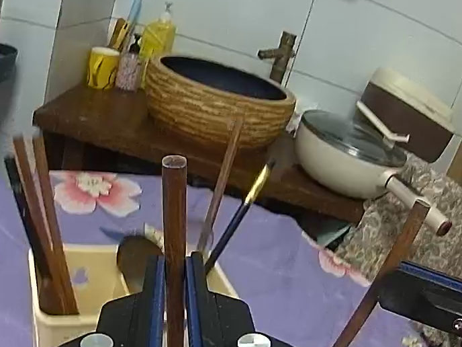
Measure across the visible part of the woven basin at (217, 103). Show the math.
Physical span ≈ 35.2 cm
Edge pixels: (142, 81), (284, 128)
Span in the image = √((284 - 142)² + (128 - 81)²) = 150 px
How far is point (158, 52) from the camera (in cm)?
119.3
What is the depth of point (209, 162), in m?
0.89
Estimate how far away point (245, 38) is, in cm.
122.1
